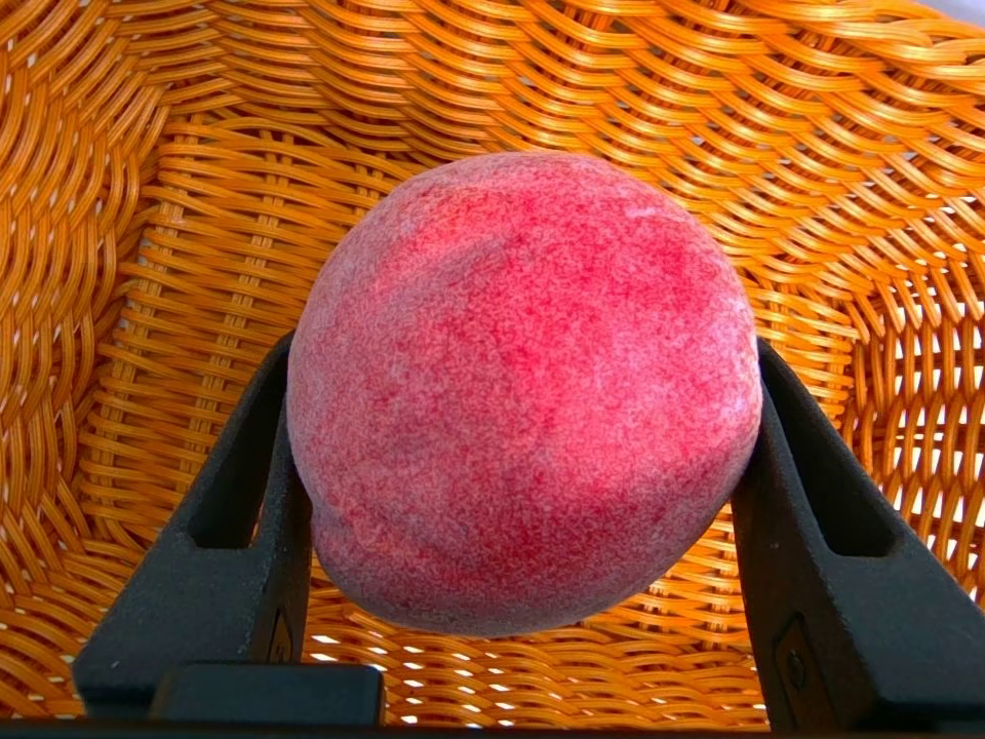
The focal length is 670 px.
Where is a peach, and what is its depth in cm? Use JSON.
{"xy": [524, 391], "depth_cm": 7.9}
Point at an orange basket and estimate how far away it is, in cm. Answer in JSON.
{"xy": [91, 170], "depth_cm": 16.4}
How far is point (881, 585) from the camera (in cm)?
7.4
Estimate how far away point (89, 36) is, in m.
0.15
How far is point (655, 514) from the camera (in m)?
0.09
